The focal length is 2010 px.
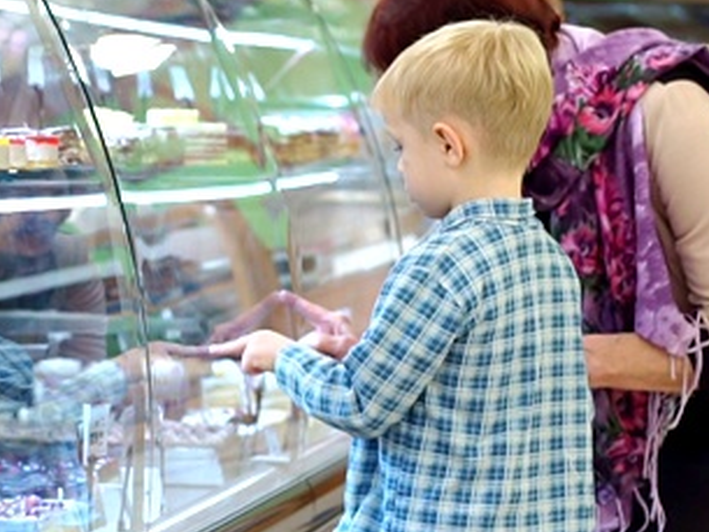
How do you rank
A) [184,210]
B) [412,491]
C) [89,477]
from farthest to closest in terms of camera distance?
[184,210] > [89,477] > [412,491]

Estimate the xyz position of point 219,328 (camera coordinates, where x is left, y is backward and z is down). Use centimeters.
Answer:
(21, -309, 10)

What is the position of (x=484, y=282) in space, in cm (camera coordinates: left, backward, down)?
(-14, -217, 2)

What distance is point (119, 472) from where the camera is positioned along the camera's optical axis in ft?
8.70

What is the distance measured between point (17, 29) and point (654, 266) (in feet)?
3.00

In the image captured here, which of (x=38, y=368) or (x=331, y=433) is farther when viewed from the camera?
(x=331, y=433)

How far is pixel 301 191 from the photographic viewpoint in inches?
142

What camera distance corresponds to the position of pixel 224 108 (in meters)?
3.35

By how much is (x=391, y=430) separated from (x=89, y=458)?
559 mm

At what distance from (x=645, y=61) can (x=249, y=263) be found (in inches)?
40.7

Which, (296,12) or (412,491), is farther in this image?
(296,12)

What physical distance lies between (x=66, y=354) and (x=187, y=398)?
0.44 metres

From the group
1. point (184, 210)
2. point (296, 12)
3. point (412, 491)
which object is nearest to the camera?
point (412, 491)

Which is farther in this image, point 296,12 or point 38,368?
point 296,12

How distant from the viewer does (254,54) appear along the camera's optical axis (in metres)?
3.63

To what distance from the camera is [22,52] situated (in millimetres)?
2715

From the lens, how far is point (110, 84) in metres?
2.86

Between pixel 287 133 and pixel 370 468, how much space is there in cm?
143

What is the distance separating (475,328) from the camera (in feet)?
7.13

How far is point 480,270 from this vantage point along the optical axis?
217 cm

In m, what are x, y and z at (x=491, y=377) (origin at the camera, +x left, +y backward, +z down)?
(-0.15, -2.18, 0.12)

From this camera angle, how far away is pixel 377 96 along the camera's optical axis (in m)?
2.26

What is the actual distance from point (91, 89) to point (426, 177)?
27.2 inches
